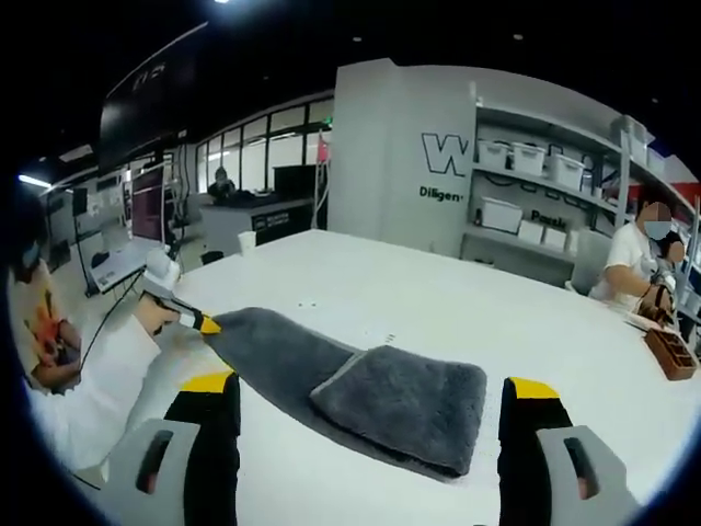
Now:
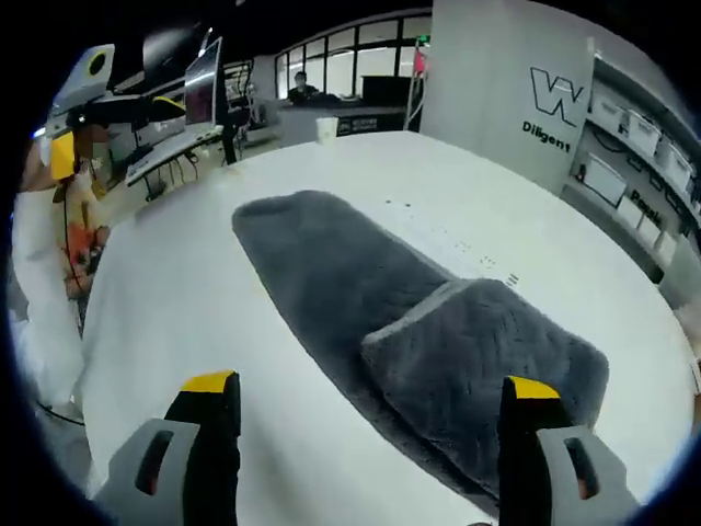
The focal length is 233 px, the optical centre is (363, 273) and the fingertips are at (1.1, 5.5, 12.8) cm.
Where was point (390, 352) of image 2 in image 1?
[327, 396]
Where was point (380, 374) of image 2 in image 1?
[326, 409]
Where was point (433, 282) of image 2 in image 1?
[345, 356]
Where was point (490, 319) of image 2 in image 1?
[382, 368]
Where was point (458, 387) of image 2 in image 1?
[371, 405]
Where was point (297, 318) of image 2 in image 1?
[268, 390]
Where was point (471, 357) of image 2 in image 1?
[374, 390]
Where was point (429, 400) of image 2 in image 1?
[356, 415]
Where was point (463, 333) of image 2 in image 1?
[366, 379]
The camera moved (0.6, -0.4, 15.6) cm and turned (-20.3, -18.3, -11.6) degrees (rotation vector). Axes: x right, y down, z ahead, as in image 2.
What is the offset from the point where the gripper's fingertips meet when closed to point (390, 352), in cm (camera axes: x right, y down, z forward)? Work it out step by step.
Match in image 1: (327, 396)
Lens distortion: too large to triangulate
Estimated depth ≈ 15.9 cm
Right of the camera ≈ 2.0 cm
Down from the camera ≈ 5.7 cm
Offset = (right, down, depth) - fingertips = (2.0, 5.7, 15.9) - (1.1, 5.5, 12.8) = (0.9, 0.2, 3.1) cm
Between the fingers? no
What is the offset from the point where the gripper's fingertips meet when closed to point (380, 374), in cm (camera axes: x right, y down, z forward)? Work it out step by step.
Match in image 1: (326, 409)
Lens distortion: too large to triangulate
Estimated depth ≈ 15.0 cm
Right of the camera ≈ 1.2 cm
Down from the camera ≈ 7.0 cm
Offset = (right, down, depth) - fingertips = (1.2, 7.0, 15.0) - (1.1, 5.5, 12.8) = (0.1, 1.5, 2.2) cm
Between the fingers? no
